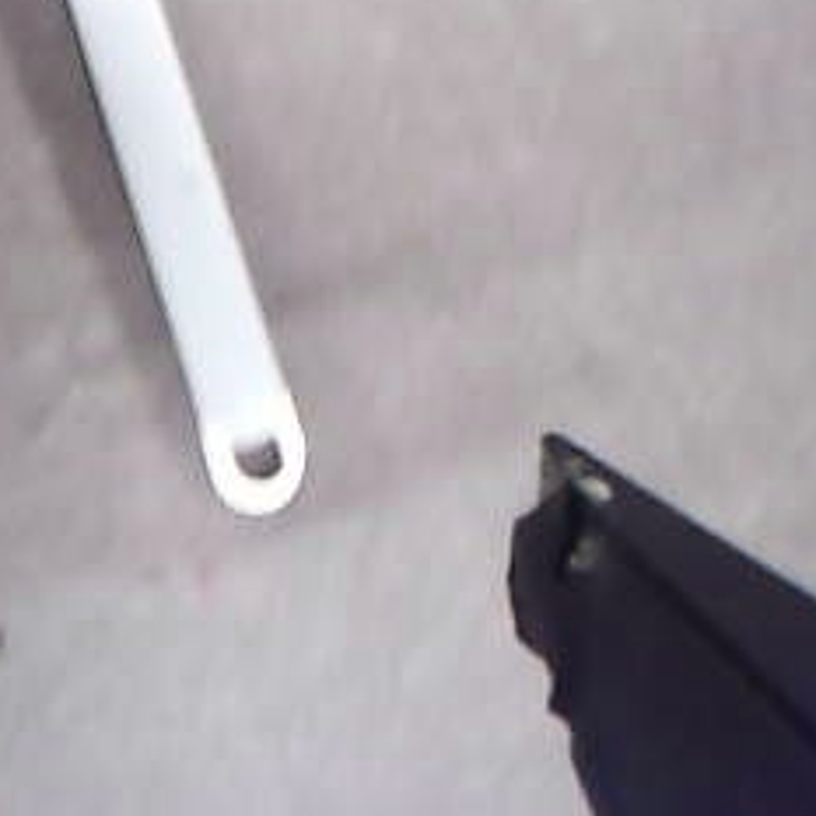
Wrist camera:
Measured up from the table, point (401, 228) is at zero inches.
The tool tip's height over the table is eight inches.
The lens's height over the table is thirteen inches.
